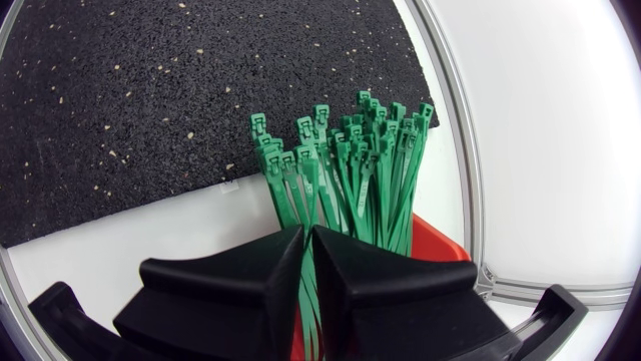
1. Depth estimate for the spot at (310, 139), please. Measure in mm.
123 mm
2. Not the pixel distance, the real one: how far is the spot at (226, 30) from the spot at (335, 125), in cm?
13.6 cm
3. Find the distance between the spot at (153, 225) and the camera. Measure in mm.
139 mm
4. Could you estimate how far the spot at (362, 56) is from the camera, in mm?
241 mm
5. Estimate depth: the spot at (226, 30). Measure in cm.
16.4 cm
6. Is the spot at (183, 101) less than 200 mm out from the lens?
yes
